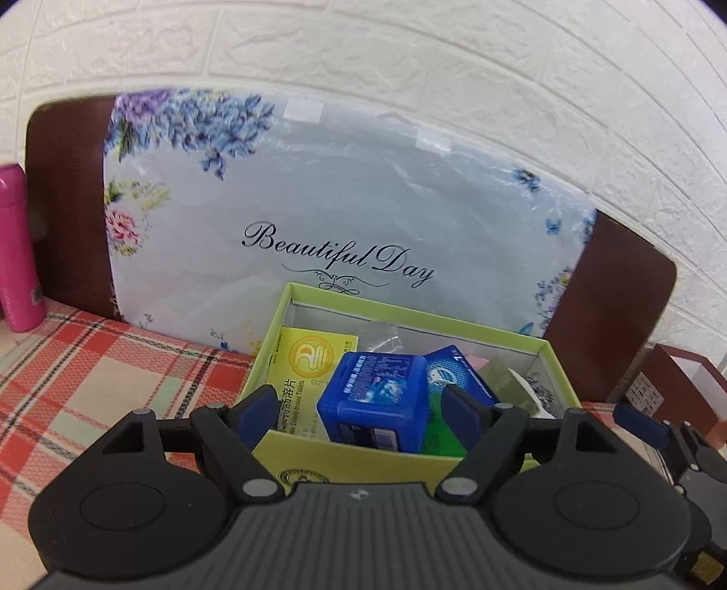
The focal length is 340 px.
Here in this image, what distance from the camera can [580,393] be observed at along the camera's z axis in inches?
15.60

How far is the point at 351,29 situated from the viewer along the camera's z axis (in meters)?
0.211

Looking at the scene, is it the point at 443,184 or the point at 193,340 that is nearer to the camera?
the point at 443,184

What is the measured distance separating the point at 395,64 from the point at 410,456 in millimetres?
294

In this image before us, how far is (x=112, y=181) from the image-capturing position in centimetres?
24.1

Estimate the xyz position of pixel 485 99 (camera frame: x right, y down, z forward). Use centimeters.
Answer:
(11.2, -18.3, 24.1)

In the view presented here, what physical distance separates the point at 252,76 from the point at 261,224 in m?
0.136

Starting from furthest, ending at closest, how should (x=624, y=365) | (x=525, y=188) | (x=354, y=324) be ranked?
(x=624, y=365), (x=354, y=324), (x=525, y=188)

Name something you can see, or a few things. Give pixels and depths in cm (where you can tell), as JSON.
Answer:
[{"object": "dark-red box", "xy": [677, 386]}, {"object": "yellow medicine box", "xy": [311, 363], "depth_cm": 25.5}, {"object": "blue plastic case", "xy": [375, 409]}, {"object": "lime-green open box", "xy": [364, 459], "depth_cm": 18.3}, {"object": "pink bottle", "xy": [18, 248]}]

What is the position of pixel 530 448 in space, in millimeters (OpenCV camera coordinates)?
(53, 43, 87)

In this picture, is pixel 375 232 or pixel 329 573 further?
pixel 375 232

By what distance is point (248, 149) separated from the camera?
9.52 inches

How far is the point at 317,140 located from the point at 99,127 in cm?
22.2

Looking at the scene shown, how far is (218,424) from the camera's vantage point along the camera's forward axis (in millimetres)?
85

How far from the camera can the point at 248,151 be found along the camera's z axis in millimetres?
243

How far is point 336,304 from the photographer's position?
311 millimetres

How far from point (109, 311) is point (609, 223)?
1.869 feet

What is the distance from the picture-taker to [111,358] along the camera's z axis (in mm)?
275
